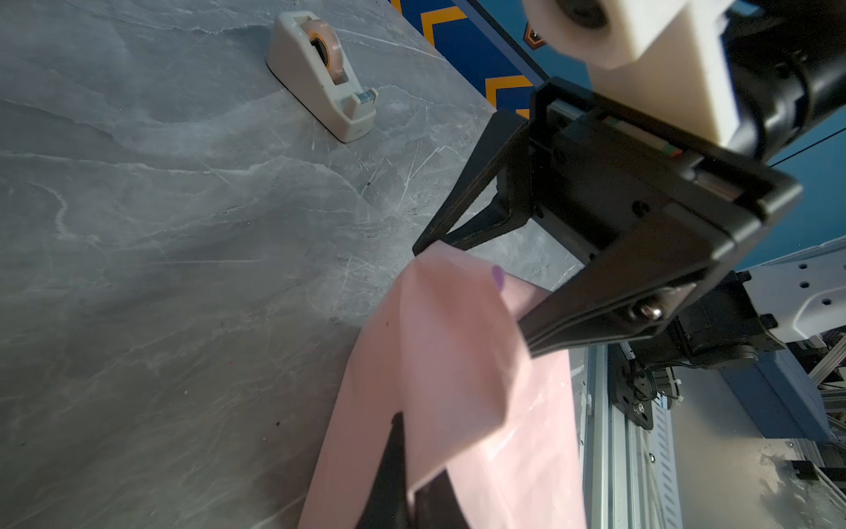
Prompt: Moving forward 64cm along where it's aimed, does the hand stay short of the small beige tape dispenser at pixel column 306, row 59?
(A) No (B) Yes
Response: (A)

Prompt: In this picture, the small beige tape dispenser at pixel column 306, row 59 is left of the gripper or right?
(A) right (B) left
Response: (B)

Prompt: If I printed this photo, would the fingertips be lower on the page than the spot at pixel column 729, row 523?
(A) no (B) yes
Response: (A)

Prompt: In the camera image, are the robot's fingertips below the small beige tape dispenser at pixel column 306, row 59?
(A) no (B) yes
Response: (B)

